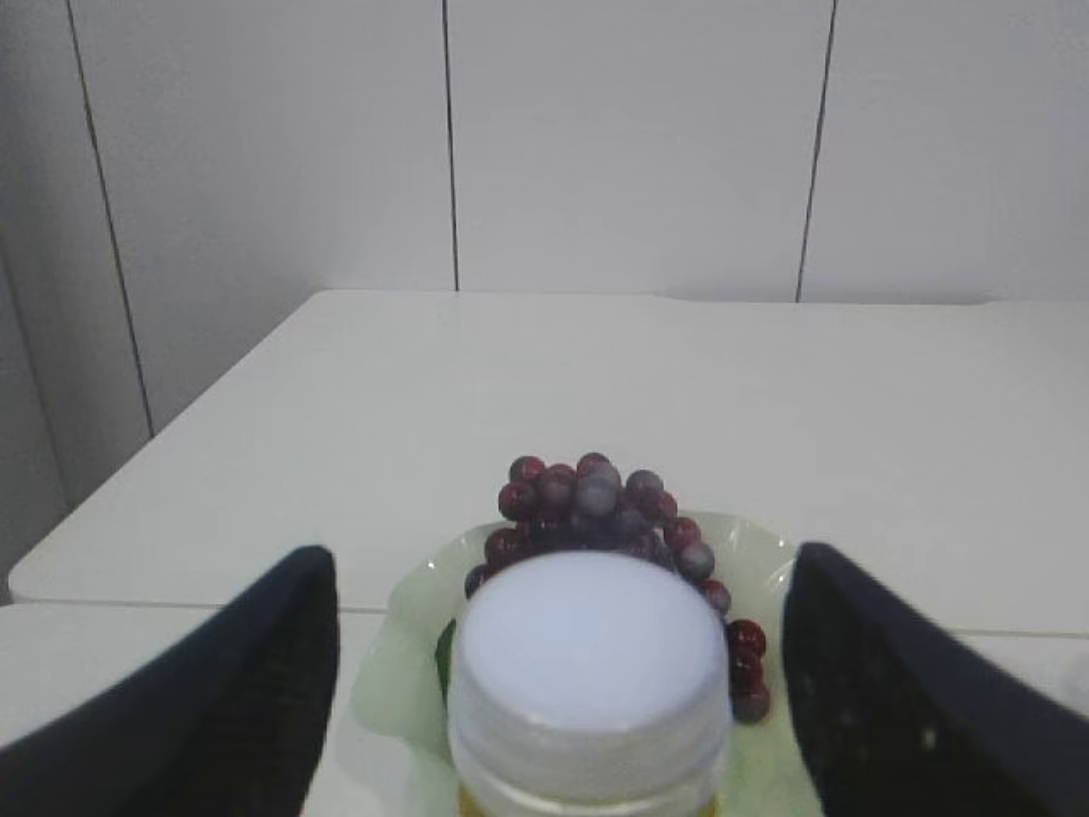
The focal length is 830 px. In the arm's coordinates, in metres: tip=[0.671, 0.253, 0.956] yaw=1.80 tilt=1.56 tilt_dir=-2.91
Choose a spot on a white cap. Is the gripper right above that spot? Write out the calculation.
White cap: at (591, 654)
Going straight down, the gripper lands at: (559, 622)
Offset right in the picture ~ 0.005 m
Offset up in the picture ~ -0.006 m
Picture right, in the arm's axes = (cos(yaw), sin(yaw)) = (cos(1.80), sin(1.80)) = (-0.227, 0.974)
Picture up, in the arm's axes = (-sin(yaw), cos(yaw)) = (-0.974, -0.227)
Move = offset right * picture right + offset up * picture up = 0.005 * (-0.227, 0.974) + (-0.006) * (-0.974, -0.227) = (0.005, 0.006) m
New position = tip + move = (0.671, 0.253) + (0.005, 0.006) = (0.676, 0.259) m
Length of the move = sqrt(0.005**2 + 0.006**2) = 0.008 m
Lined up (within 0.02 m)? 0.008 < 0.02, so yes
